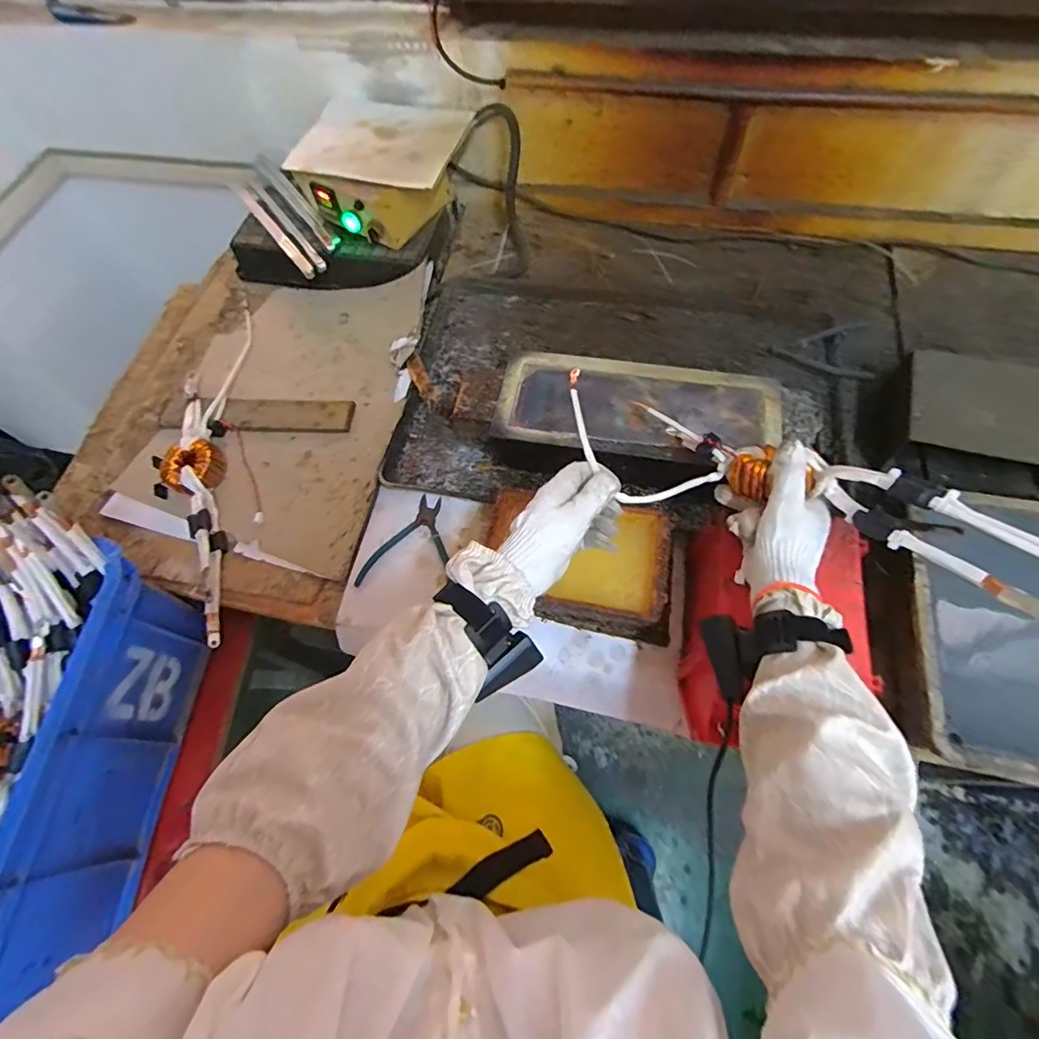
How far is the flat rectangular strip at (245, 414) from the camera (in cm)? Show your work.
Edges: (163, 414), (353, 418)
Physical size ≈ 28.6 cm
Size in the image = √((353 − 163)² + (418 − 414)²) = 190 px
Focal length ≈ 520 px
Distance = focal length × physical size / size in the image = 520 × 28.6 / 190 = 78.3 cm
